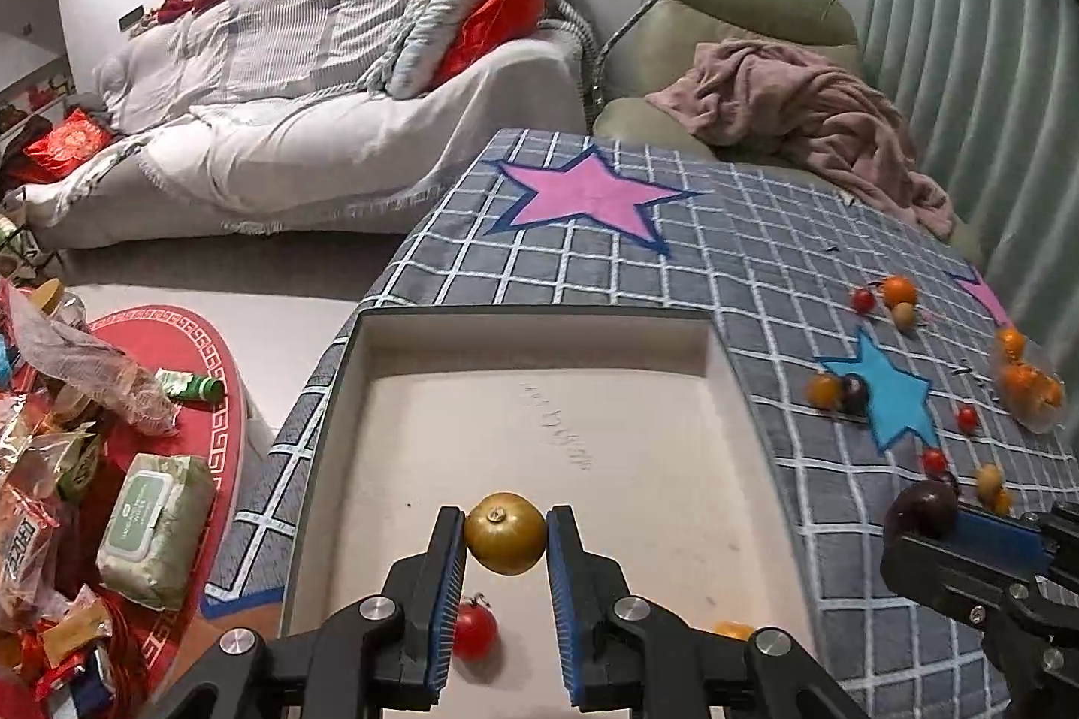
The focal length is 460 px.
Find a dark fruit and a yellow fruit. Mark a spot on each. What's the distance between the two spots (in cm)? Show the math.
Dark fruit: at (853, 387), depth ~ 24.0 cm
Yellow fruit: at (503, 530), depth ~ 11.0 cm
Difference across the image ~ 23.0 cm
Depth difference = 24.0 - 11.0 = 13.0 cm
Straight-line distance = sqrt(difference across the image**2 + depth difference**2) = sqrt(23.0**2 + 13.0**2) = 26.4 cm
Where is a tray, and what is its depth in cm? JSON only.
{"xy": [615, 414], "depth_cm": 24.6}
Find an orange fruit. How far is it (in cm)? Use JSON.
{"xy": [896, 288], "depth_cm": 30.9}
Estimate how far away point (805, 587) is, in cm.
15.6
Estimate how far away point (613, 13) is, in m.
1.097
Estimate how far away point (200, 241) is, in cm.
140.0
